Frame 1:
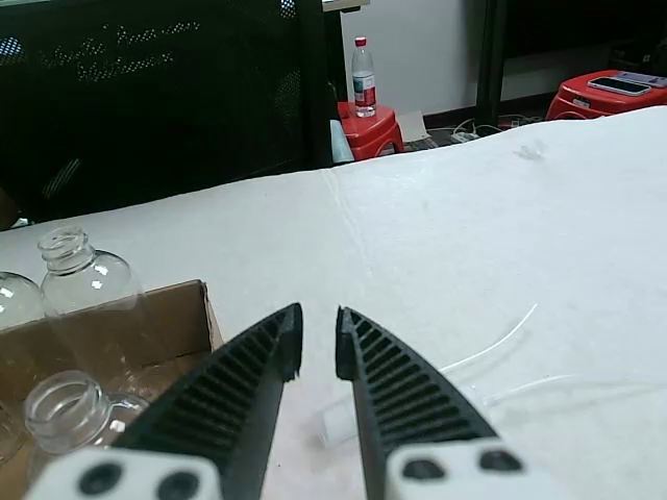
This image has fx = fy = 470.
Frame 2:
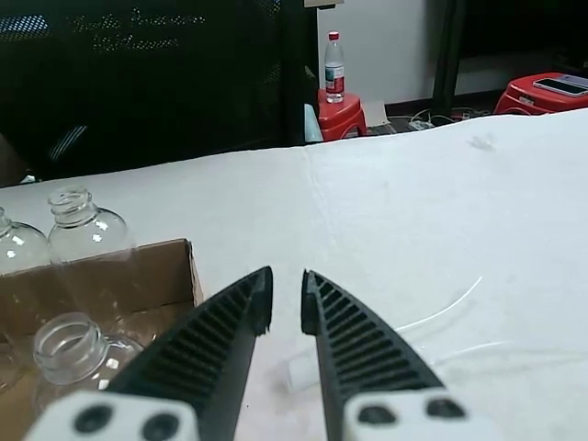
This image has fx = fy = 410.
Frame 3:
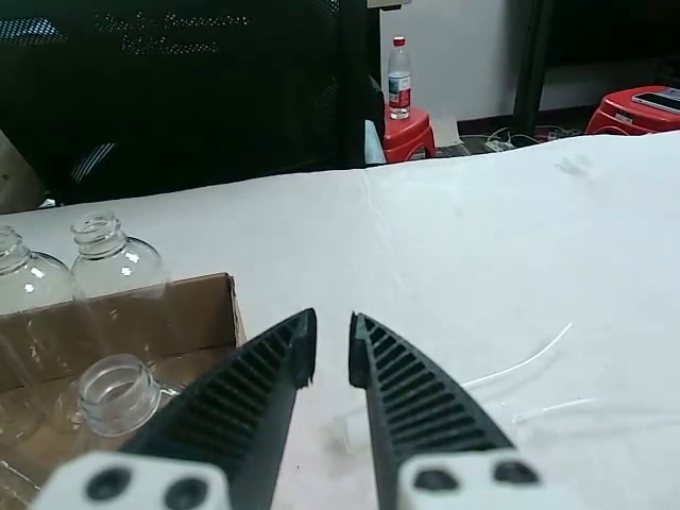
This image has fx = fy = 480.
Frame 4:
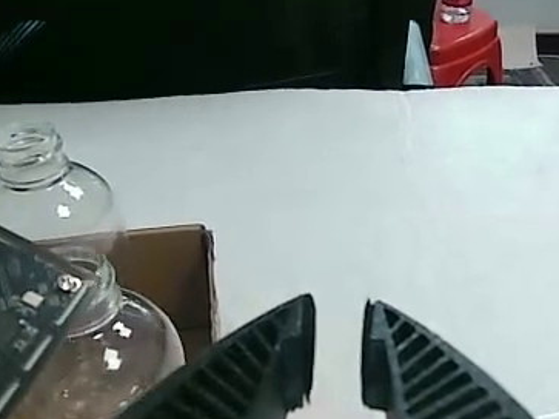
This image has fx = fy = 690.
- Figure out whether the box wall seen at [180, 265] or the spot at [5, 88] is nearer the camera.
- the box wall seen at [180, 265]
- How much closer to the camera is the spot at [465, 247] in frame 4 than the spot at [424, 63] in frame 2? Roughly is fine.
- 176 cm
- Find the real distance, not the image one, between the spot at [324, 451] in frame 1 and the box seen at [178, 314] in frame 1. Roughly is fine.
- 11 cm
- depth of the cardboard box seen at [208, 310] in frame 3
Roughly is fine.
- 27 cm
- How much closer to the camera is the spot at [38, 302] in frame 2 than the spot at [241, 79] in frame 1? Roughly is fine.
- 30 cm
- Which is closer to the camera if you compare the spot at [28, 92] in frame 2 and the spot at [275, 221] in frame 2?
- the spot at [275, 221] in frame 2
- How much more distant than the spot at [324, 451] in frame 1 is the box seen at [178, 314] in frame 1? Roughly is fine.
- 4 cm
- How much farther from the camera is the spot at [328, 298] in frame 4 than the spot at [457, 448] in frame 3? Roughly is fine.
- 22 cm
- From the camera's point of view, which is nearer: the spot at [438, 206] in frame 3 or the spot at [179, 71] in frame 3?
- the spot at [438, 206] in frame 3
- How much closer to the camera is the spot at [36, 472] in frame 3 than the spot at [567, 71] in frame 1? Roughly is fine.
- 190 cm
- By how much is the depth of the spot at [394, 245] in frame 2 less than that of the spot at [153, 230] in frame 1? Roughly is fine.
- 9 cm
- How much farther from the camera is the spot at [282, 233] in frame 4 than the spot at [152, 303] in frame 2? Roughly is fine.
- 7 cm
